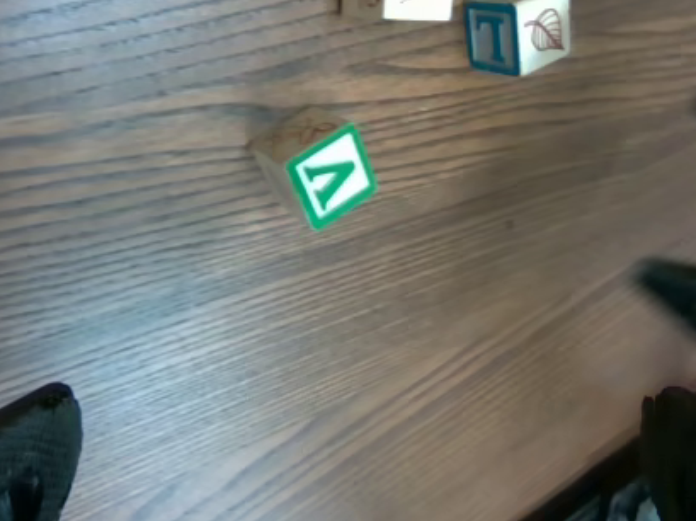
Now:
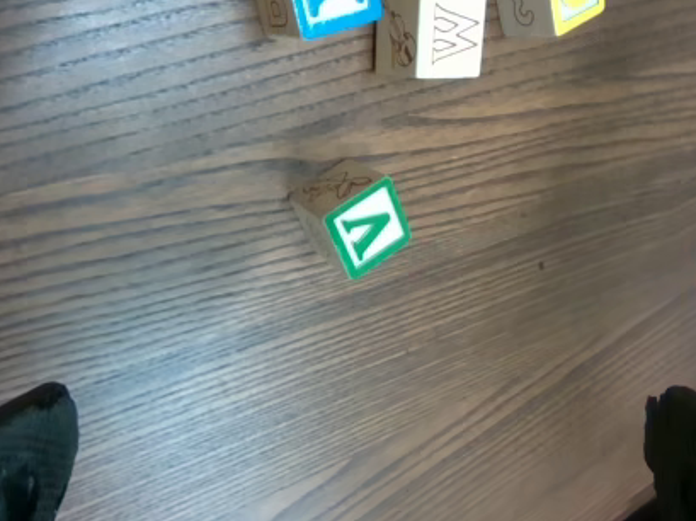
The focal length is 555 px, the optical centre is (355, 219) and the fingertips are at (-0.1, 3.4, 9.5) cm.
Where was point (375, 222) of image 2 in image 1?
[339, 170]
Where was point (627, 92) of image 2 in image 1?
[600, 49]
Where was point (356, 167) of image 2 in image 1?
[320, 114]
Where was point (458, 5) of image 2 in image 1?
out of view
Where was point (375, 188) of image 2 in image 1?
[339, 134]
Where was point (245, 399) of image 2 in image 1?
[205, 355]
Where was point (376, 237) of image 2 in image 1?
[340, 186]
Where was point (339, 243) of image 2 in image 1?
[301, 191]
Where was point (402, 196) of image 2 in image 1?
[368, 147]
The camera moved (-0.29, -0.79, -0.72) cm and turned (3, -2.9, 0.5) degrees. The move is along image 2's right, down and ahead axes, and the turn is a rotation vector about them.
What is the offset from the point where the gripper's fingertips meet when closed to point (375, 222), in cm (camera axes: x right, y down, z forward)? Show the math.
Same point in image 1: (339, 170)
Lens distortion: small
Corrected for the turn = (339, 170) rotated by (-3, 2.9, -0.5) degrees = (367, 199)
Disparity in y = 199 - 222 = -23 px
Pixels from centre = 199 - 219 = -20 px
Depth = (focal length * move down - pixels from centre * move ahead) / disparity = (555 * (-0.79) - (-20) * (-0.72)) / (-23) = (-438.45 - 14.4) / (-23) = -452.85 / (-23) = 19.7 cm
Right of the camera = (x - centre x) * depth / focal length = (375 - 355) * 19.7 / 555 = 0.7 cm
Down from the camera = (y - centre y) * depth / focal length = (222 - 219) * 19.7 / 555 = 0.1 cm
Offset = (right, down, depth) - fingertips = (0.7, 0.1, 19.7) - (-0.1, 3.4, 9.5) = (0.8, -3.3, 10.2) cm
Between the fingers? no
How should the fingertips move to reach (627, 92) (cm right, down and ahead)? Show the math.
Same point in image 1: (600, 49)
Lens distortion: small
Corrected for the turn = (600, 49) rotated by (-3, 2.9, -0.5) degrees = (629, 74)
Disparity in y = 74 - 92 = -18 px
Pixels from centre = 74 - 219 = -145 px
Depth = (focal length * move down - pixels from centre * move ahead) / disparity = (555 * (-0.79) - (-145) * (-0.72)) / (-18) = (-438.45 - 104.4) / (-18) = -542.85 / (-18) = 30.2 cm
Right of the camera = (x - centre x) * depth / focal length = (627 - 355) * 30.2 / 555 = 14.8 cm
Down from the camera = (y - centre y) * depth / focal length = (92 - 219) * 30.2 / 555 = -6.9 cm
Offset = (right, down, depth) - fingertips = (14.8, -6.9, 30.2) - (-0.1, 3.4, 9.5) = (14.9, -10.3, 20.7) cm
Between the fingers? no
